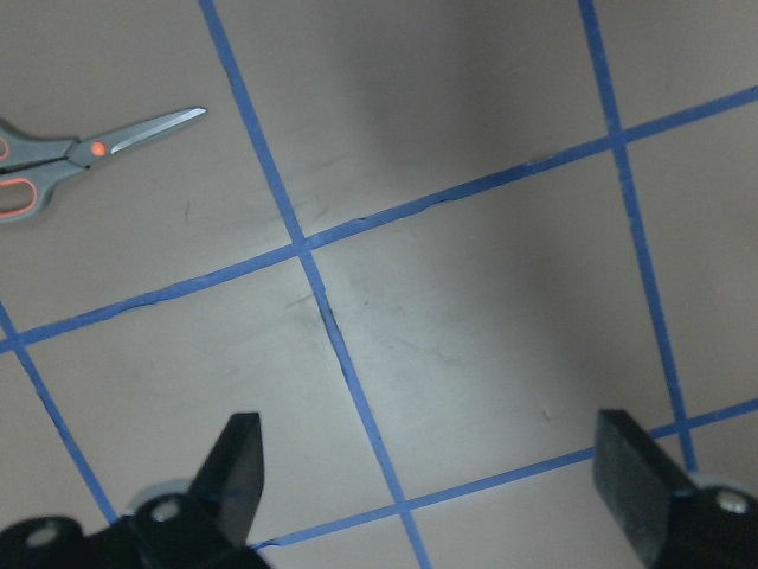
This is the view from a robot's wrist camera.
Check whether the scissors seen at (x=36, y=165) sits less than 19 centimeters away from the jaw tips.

No.

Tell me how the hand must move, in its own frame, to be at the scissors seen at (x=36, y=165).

Left by 26.5 centimeters / up by 7.2 centimeters / forward by 24.3 centimeters.

